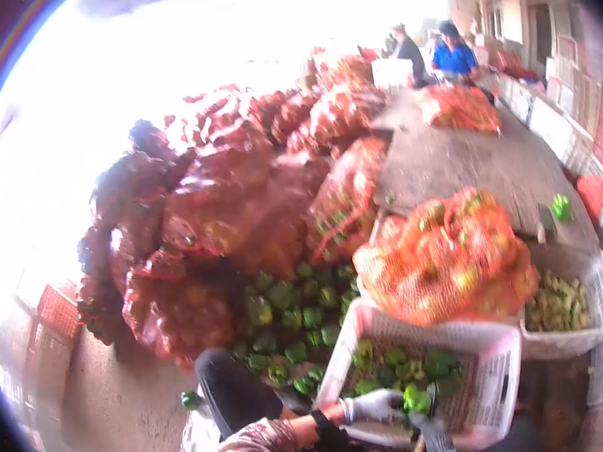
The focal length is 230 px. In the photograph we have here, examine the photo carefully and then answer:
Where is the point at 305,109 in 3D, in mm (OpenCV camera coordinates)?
(13, -1047, 1893)

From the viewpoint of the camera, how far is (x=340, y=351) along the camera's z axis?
0.535 meters

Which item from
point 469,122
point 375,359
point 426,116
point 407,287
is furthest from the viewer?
point 426,116

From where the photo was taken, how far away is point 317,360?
0.792m

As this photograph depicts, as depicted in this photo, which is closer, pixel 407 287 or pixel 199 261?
pixel 407 287

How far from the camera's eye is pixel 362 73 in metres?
2.567

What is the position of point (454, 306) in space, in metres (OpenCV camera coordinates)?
(0.336, 0.171, 0.407)

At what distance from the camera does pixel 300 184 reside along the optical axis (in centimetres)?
127.4

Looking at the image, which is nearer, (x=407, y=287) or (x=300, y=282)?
(x=407, y=287)

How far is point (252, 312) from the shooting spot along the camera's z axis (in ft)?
2.977

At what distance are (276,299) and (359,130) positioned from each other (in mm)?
1139

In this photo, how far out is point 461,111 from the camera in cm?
85.5

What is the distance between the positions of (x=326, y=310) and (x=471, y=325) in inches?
21.90

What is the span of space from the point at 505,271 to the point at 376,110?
1.301 m

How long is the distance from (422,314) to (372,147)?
102.8 cm

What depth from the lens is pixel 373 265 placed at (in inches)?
20.47

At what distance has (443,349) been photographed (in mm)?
627

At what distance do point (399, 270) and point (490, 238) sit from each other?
0.255 m

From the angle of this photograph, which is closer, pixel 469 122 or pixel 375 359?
pixel 375 359

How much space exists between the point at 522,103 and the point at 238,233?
1916 mm

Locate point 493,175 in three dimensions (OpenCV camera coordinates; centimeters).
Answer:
(76.5, -23.3, 68.2)

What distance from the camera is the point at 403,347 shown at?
27.40 inches

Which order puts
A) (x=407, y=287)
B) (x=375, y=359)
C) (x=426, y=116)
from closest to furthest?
(x=407, y=287) < (x=375, y=359) < (x=426, y=116)
